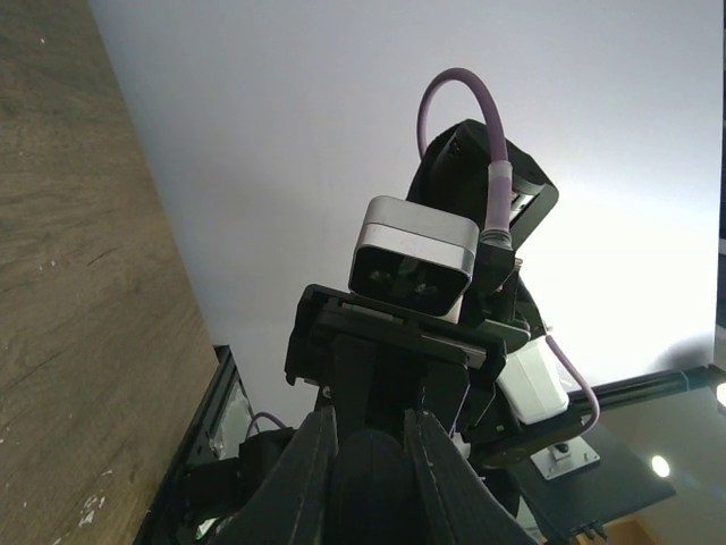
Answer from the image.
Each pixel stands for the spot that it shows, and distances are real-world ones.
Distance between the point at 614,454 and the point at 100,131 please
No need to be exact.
roughly 42 inches
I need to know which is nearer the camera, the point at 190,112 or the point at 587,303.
the point at 190,112
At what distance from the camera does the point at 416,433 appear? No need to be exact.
roughly 3 inches
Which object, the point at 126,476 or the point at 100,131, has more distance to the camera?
the point at 100,131
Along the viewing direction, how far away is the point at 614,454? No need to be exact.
roughly 35 inches
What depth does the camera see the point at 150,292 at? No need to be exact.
roughly 22 inches
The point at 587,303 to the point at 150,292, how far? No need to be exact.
roughly 30 inches
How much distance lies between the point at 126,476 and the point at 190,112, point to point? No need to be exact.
roughly 20 inches
